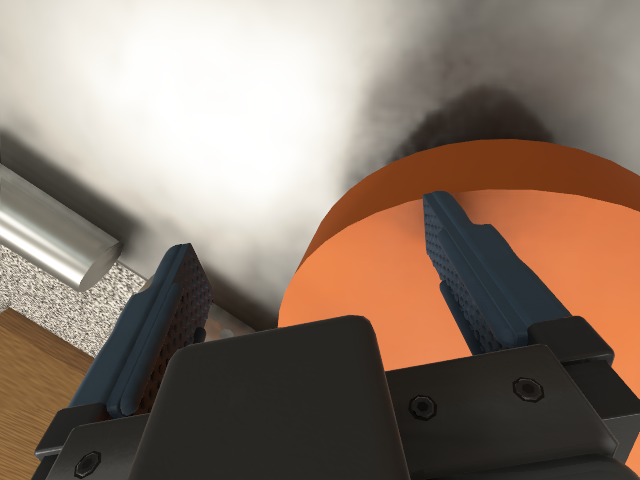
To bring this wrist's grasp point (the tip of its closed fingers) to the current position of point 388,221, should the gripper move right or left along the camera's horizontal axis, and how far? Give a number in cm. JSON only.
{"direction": "right", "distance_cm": 3.4}

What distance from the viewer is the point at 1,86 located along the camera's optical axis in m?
0.341

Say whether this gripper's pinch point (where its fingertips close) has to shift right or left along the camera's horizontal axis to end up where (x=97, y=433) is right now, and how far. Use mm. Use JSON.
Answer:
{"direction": "left", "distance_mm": 40}

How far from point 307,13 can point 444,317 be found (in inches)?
8.06

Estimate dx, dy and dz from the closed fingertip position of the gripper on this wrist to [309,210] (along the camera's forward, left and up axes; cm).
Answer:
(16.8, 0.6, 2.8)

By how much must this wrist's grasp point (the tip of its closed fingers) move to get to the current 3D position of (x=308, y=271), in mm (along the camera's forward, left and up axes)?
(38, 2, -14)

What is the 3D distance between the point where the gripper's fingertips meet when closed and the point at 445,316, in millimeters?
82

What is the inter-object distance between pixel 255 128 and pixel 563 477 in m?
0.286

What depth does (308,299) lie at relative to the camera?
0.208 metres

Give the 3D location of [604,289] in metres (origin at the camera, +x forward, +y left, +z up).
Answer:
(0.157, -0.119, -0.021)

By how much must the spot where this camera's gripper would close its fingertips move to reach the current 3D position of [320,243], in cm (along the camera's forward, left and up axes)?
(3.1, -0.4, 0.1)

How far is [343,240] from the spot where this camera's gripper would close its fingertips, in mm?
26

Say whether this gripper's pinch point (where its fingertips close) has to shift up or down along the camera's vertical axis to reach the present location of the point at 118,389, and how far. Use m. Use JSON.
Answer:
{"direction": "down", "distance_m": 0.035}

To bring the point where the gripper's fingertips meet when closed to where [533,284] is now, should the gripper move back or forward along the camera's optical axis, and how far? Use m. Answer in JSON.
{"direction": "back", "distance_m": 0.063}

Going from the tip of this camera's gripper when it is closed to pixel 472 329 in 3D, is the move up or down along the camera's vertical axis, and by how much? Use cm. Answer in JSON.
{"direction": "down", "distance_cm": 2.5}

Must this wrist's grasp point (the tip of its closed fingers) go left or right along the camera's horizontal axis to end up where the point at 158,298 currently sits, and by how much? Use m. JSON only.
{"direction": "left", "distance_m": 0.050}

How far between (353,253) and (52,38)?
0.309 meters

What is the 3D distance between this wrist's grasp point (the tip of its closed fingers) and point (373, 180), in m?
0.067

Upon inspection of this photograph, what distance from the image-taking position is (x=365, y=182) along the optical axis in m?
0.211

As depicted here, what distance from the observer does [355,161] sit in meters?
0.289
